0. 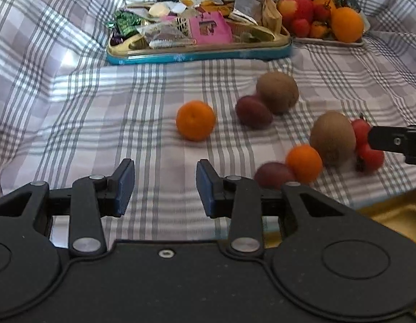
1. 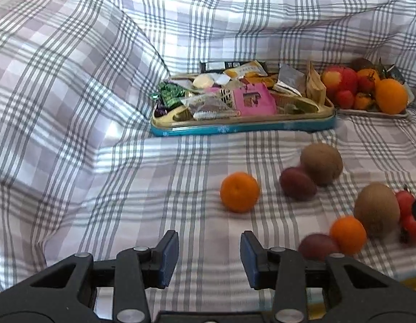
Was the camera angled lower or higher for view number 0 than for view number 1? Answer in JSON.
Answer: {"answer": "lower"}
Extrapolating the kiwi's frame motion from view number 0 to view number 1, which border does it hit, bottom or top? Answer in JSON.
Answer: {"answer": "bottom"}
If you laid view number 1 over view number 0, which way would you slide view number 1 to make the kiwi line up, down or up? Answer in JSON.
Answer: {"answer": "up"}
